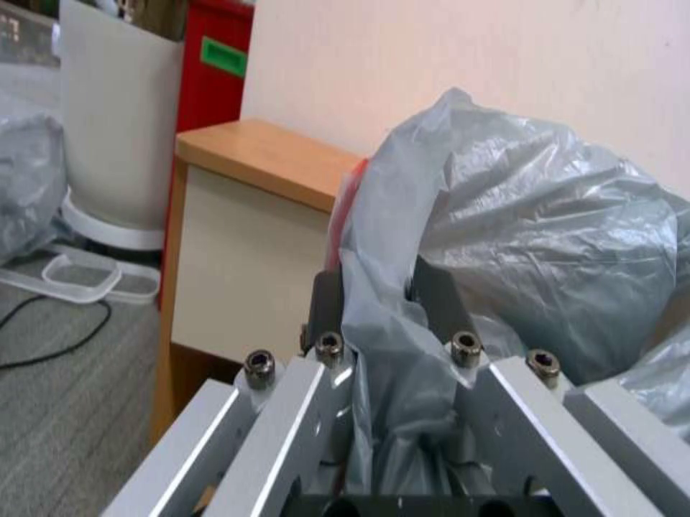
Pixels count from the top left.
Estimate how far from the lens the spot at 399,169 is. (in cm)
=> Maybe 11.7 centimeters.
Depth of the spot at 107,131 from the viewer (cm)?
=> It's roughly 85.7 centimeters from the lens.
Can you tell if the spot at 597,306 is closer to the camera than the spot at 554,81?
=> Yes.
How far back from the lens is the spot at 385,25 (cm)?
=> Around 61.3 centimeters.
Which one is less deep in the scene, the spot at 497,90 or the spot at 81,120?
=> The spot at 497,90, it seems.
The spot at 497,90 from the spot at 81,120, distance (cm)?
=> About 95.2 centimeters, straight-line.
